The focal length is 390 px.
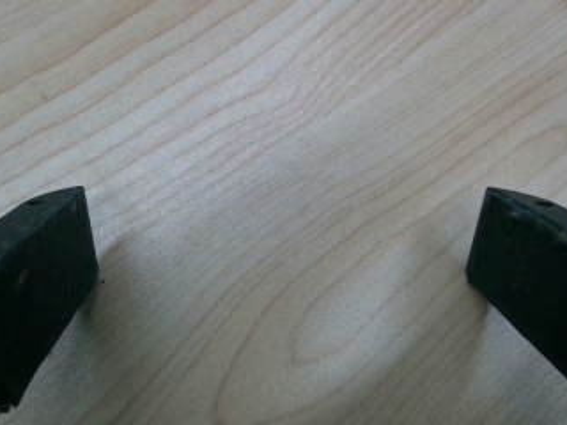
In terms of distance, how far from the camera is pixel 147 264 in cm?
9.4

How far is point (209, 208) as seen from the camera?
0.331ft

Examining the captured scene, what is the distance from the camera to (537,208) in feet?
0.249

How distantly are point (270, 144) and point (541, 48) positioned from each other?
3.75 inches

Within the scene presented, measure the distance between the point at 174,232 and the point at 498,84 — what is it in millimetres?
107

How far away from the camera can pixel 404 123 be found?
11.5cm

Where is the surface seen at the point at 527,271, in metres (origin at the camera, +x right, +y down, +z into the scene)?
(0.045, 0.011, 0.075)

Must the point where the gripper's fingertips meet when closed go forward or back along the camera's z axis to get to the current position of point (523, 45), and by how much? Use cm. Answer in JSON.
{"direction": "forward", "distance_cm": 1.8}

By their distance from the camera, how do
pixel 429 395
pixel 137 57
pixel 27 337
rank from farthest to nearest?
pixel 137 57, pixel 429 395, pixel 27 337

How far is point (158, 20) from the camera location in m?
0.124

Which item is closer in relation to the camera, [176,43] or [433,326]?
[433,326]

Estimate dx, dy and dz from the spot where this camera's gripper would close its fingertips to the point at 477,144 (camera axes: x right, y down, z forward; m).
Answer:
(0.054, -0.022, 0.002)

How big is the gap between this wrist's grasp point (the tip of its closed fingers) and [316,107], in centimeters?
3.5

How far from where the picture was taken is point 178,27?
12.3cm

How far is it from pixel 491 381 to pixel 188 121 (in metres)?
0.101

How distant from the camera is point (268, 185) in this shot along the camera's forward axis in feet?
0.344

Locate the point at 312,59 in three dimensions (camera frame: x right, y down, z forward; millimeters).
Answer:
(9, -48, 122)

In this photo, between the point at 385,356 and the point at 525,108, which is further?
the point at 525,108

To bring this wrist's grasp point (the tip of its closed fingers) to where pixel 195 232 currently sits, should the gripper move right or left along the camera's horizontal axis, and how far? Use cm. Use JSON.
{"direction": "left", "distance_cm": 2.4}

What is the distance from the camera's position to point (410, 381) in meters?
0.089

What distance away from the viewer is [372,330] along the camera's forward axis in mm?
93

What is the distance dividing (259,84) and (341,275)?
0.062m

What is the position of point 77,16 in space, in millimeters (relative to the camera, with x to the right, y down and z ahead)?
(-69, -65, 122)

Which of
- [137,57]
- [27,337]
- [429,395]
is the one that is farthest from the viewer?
[137,57]

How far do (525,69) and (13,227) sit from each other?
146 mm

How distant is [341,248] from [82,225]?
61 mm
